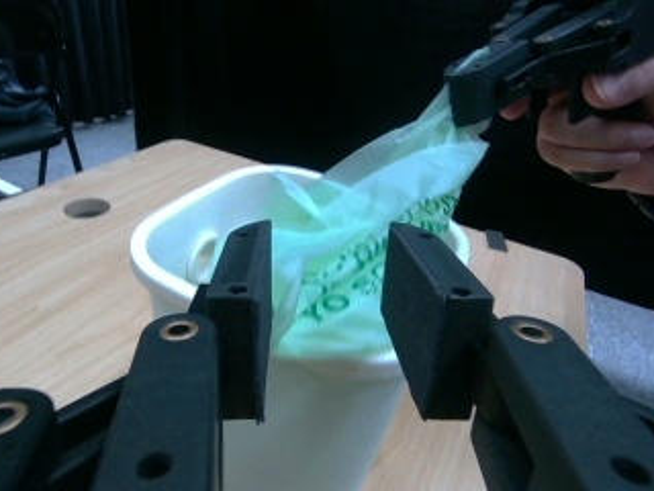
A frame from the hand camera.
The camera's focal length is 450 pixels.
(1) Estimate how far from the lens the point at (397, 54) is. Answer in cm. Return JSON.
Solution: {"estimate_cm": 127.0}
(2) Next: depth of the point at (5, 283) minus depth of the point at (207, 303). Answer in cm. Return JSON.
Solution: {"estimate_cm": 28.5}
(3) In this picture, how far from the camera is the point at (301, 465) in cm? Return JSON.
Solution: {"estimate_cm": 18.0}
(4) Tell me the distance from the viewpoint to the point at (503, 101). Answer in cm. Return JSON.
Solution: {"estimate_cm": 20.1}
(5) Which is farther from the spot the photo was taken from, the point at (178, 183) or the point at (97, 436)? Return JSON.
Solution: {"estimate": "point at (178, 183)"}
